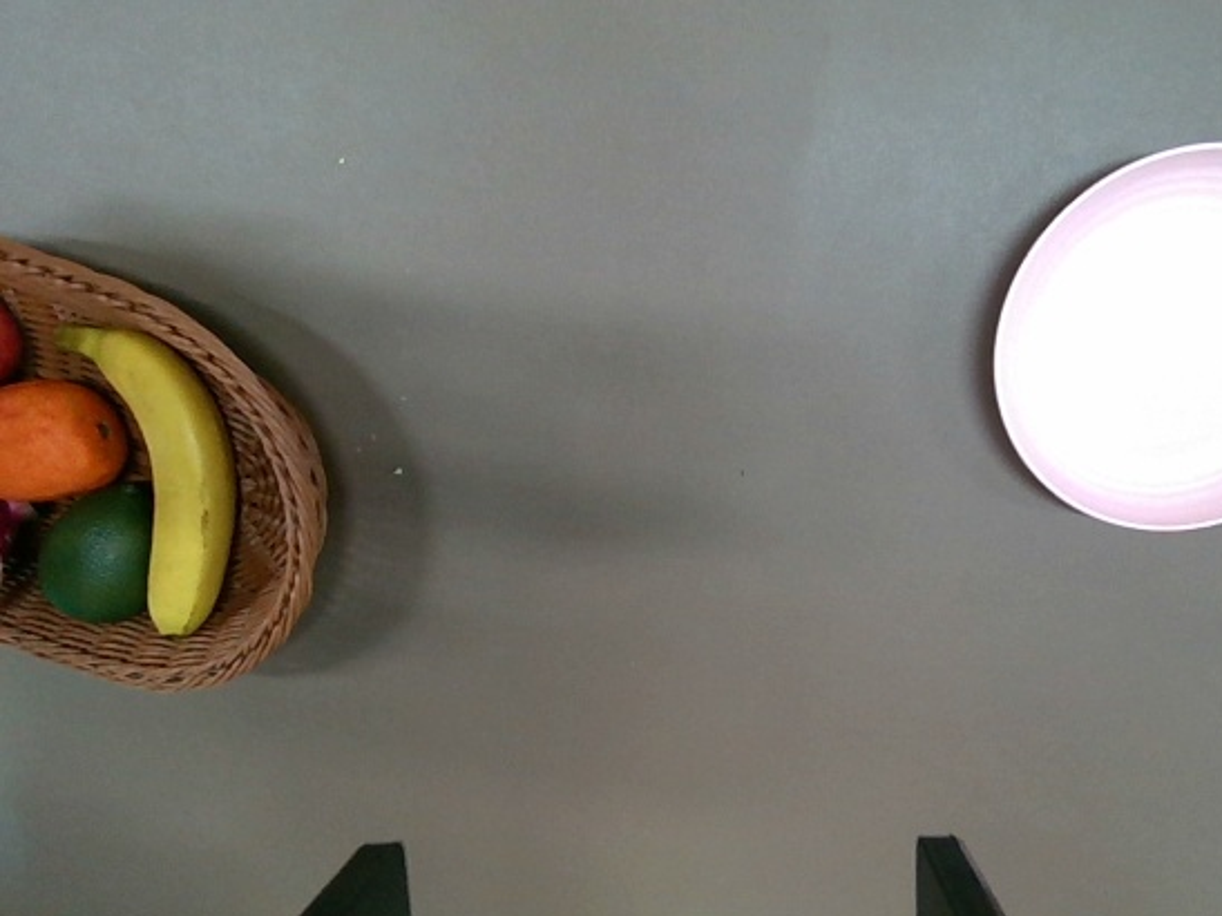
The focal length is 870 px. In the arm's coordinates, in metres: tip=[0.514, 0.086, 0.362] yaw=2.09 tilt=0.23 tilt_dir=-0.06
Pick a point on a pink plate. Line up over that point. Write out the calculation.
Pink plate: at (1196, 336)
Spot straight below the gripper: (774, 454)
Gap right in the image ≈ 0.225 m
Gap up in the image ≈ 0.071 m
Image right, in the arm's axes = (cos(yaw), sin(yaw)) = (cos(2.09), sin(2.09)) = (-0.496, 0.868)
Image up, in the arm's axes = (-sin(yaw), cos(yaw)) = (-0.868, -0.496)
Move = gap right × image right + gap up × image up = 0.225 × (-0.496, 0.868) + 0.071 × (-0.868, -0.496) = (-0.173, 0.160) m
Target = tip + move = (0.514, 0.086) + (-0.173, 0.160) = (0.341, 0.246) m
Distance to move = √((-0.173)² + 0.160²) = 0.236 m
Lined up already (within 0.02 m)? 0.236 ≥ 0.02, so no
